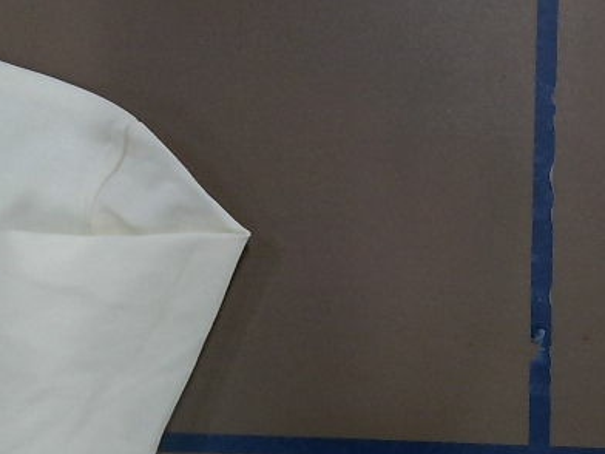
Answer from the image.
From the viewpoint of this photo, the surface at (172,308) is 35.8cm away.
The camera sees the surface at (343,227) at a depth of 35.6cm.
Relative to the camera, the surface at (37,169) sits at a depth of 38.0cm.
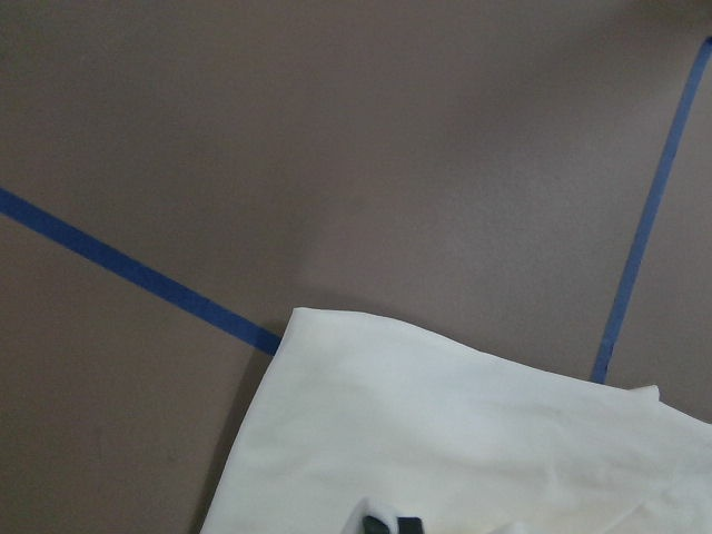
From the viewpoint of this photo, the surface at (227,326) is 25.9cm away.
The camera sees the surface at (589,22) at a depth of 35.6cm.
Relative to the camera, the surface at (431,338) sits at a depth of 27.5cm.
